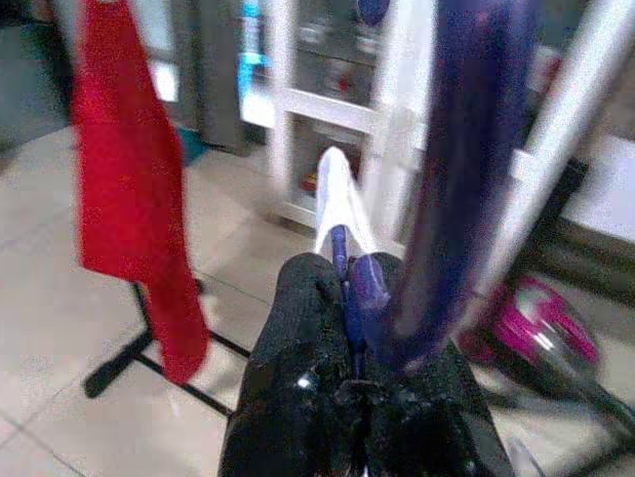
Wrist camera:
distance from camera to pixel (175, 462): 80.2cm
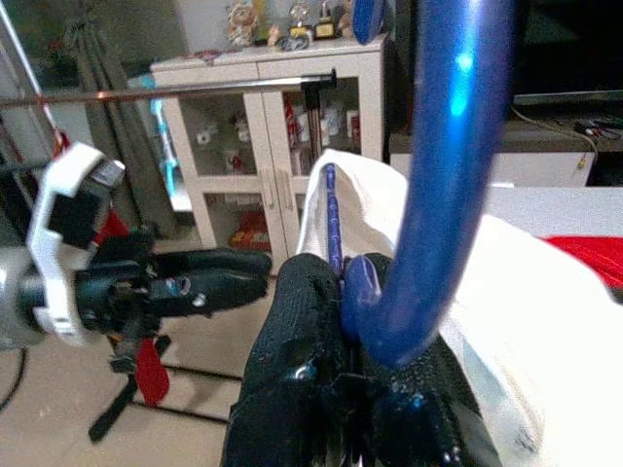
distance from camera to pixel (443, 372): 6.2cm
